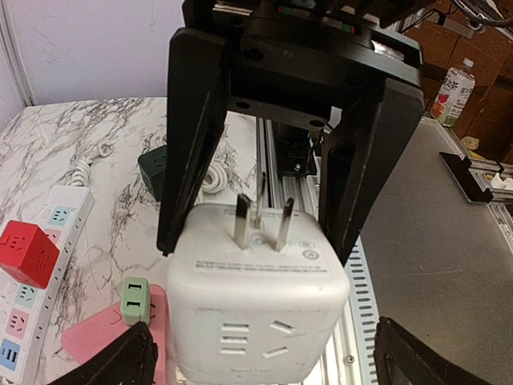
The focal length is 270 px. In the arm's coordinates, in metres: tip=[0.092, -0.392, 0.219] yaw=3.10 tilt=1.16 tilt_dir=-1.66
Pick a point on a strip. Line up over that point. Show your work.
Strip: pixel (55, 233)
Where the gripper would land: (264, 338)
Gap right in the picture ≈ -0.273 m
Gap up in the picture ≈ 0.144 m
Picture right, in the arm's axes = (cos(yaw), sin(yaw)) = (cos(3.10), sin(3.10)) = (-0.999, 0.042)
Picture up, in the arm's axes = (-sin(yaw), cos(yaw)) = (-0.042, -0.999)
Move = gap right * picture right + gap up * picture up = -0.273 * (-0.999, 0.042) + 0.144 * (-0.042, -0.999) = (0.267, -0.155) m
Goal = tip + move = (0.092, -0.392) + (0.267, -0.155) = (0.359, -0.547) m
Length of the move = sqrt(0.267^2 + (-0.155)^2) = 0.309 m
Lined up to begin with (within 0.02 m)? 0.309 >= 0.02, so no
